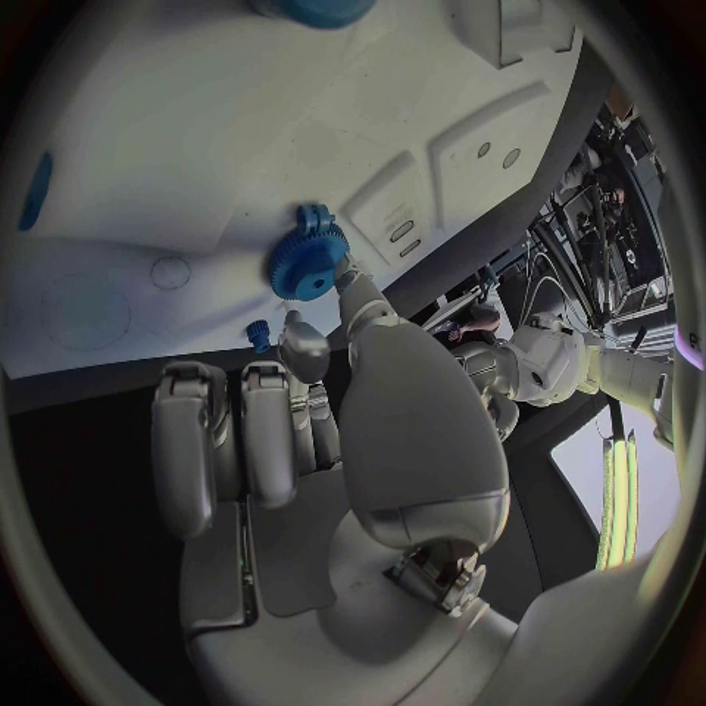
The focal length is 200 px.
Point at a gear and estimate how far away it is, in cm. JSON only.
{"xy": [305, 265], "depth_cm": 11.4}
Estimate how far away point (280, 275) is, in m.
0.115
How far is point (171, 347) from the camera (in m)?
0.126
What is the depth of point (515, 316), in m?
1.120
